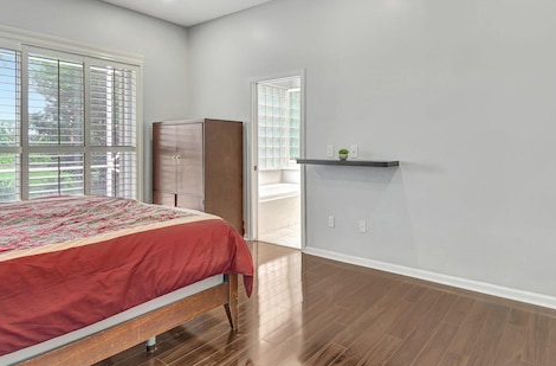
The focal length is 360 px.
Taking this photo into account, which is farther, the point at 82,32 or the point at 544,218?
the point at 82,32

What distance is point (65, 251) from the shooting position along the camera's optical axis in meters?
1.77

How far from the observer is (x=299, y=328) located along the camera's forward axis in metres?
2.45

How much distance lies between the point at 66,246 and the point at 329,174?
264 cm

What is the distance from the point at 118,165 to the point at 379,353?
3.90 metres

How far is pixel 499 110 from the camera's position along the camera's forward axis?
2721 millimetres

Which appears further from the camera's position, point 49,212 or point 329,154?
point 329,154

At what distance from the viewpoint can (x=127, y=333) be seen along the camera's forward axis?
1.97 metres

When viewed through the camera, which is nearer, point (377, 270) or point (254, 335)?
point (254, 335)

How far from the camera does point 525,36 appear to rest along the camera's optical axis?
2557mm

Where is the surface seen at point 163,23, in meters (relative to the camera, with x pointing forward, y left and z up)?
(5.11, 1.57, 2.24)

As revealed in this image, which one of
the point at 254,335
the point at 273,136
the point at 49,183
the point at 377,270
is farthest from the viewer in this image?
the point at 273,136

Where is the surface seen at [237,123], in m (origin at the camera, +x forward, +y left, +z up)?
(4.69, 0.51, 0.77)

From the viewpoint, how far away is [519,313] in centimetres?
251

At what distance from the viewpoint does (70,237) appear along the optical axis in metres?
1.98

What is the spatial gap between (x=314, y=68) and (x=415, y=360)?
9.83 ft

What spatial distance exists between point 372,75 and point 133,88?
10.1 feet

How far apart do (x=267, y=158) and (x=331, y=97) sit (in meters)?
2.17

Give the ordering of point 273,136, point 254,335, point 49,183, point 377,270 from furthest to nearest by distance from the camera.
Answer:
point 273,136 > point 49,183 > point 377,270 > point 254,335

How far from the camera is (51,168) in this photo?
4207mm

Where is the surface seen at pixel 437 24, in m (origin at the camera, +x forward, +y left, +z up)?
(3.01, -1.42, 1.41)

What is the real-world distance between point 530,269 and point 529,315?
0.37m

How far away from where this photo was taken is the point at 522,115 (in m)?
2.62
